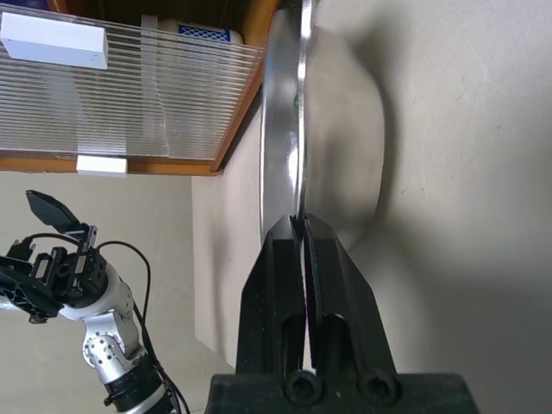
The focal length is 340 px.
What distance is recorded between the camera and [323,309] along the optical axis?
6.9cm

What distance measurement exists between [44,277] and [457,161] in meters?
0.367

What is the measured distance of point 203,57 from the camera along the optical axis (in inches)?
10.90

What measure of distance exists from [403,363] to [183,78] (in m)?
0.271

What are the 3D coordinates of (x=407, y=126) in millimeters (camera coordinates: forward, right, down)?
(144, 58, -34)

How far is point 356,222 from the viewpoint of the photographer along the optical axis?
136mm

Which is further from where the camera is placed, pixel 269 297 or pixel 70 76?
pixel 70 76

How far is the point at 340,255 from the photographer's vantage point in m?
0.081

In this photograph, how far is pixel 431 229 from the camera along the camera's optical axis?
131 millimetres

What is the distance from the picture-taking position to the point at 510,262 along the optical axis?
10.1cm

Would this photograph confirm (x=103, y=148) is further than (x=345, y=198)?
Yes

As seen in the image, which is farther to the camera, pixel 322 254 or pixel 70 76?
pixel 70 76

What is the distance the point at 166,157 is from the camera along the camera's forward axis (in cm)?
43.9

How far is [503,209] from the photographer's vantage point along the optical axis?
10.3 cm

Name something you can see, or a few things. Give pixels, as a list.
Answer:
- white bottle (194,26)

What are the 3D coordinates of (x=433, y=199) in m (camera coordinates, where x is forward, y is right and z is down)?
(0.130, 0.062, -0.003)

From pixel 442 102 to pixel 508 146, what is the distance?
3.4cm

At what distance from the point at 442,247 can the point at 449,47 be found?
0.074m
